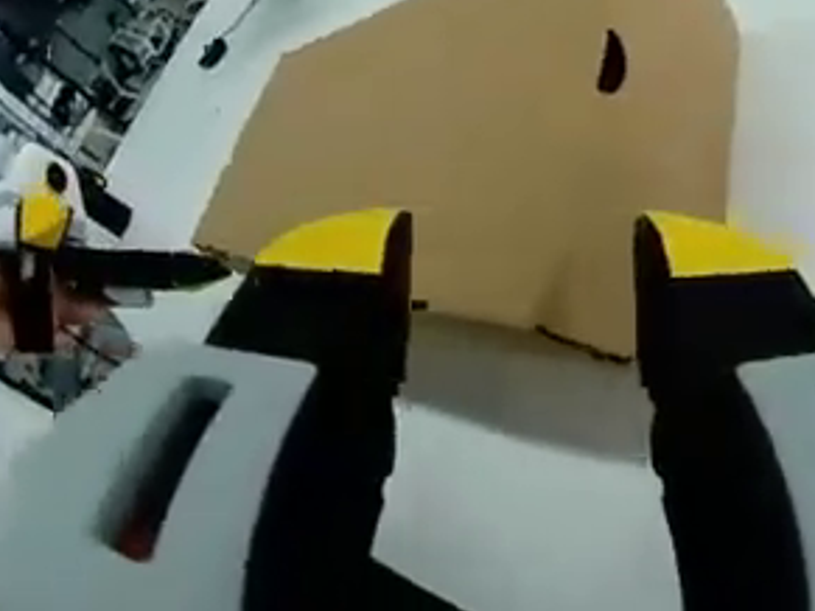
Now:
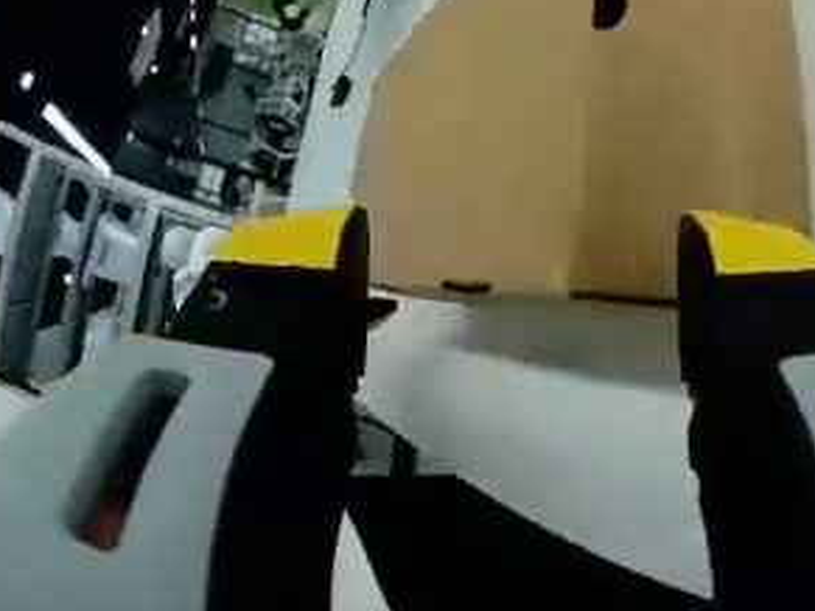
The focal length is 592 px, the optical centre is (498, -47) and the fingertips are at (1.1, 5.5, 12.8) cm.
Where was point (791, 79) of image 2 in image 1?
[725, 180]
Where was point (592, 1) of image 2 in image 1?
[599, 64]
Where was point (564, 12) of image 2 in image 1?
[562, 65]
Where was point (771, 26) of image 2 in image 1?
[722, 128]
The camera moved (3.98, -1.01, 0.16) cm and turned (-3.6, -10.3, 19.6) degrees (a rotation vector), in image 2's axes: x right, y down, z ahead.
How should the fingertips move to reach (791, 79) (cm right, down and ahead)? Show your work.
Same point in image 1: (725, 180)
Lens distortion: large, but it mostly cancels out here
With the camera's turn undone = (725, 180) rotated by (3.6, 10.3, -19.6) degrees = (915, 45)
Disparity in x = 915 − 791 = 124 px
Pixels from centre = 915 − 498 = 417 px
Depth = (focal length × move right − pixels from centre × move ahead) / disparity = (592 × 3.98 − 417 × 0.16) / 124 = (2356.16 − 66.72) / 124 = 2289.44 / 124 = 18.5 cm
Right of the camera ≈ 10.2 cm
Down from the camera ≈ 4.4 cm
Offset = (right, down, depth) − fingertips = (10.2, 4.4, 18.5) − (1.1, 5.5, 12.8) = (9.1, -1.1, 5.7) cm
If I closed now, would that point be between the fingertips? no
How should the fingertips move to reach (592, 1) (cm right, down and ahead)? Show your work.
Same point in image 1: (599, 64)
Lens distortion: small
With the camera's turn undone = (599, 64) rotated by (3.6, 10.3, -19.6) degrees = (737, -29)
Disparity in x = 737 − 592 = 145 px
Pixels from centre = 737 − 498 = 239 px
Depth = (focal length × move right − pixels from centre × move ahead) / disparity = (592 × 3.98 − 239 × 0.16) / 145 = (2356.16 − 38.24) / 145 = 2317.92 / 145 = 16.0 cm
Right of the camera = (x − centre x) × depth / focal length = (592 − 498) × 16.0 / 592 = 2.5 cm
Down from the camera = (y − centre y) × depth / focal length = (1 − (-47)) × 16.0 / 592 = 1.3 cm
Offset = (right, down, depth) − fingertips = (2.5, 1.3, 16.0) − (1.1, 5.5, 12.8) = (1.4, -4.2, 3.2) cm
If I closed now, would that point be between the fingertips? no
